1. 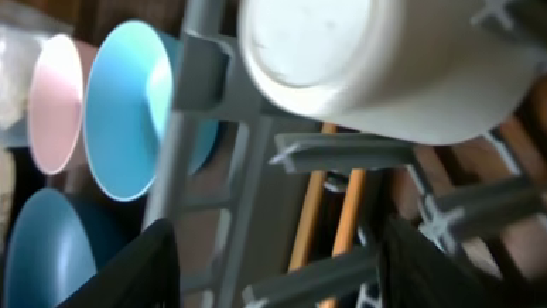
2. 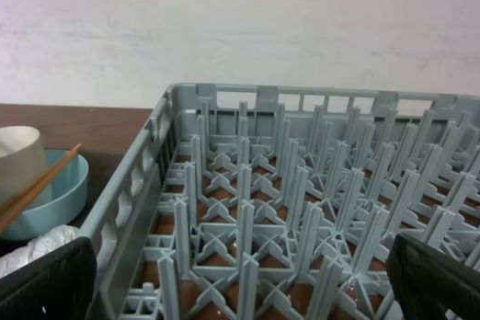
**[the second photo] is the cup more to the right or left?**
left

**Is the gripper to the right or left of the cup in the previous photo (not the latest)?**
left

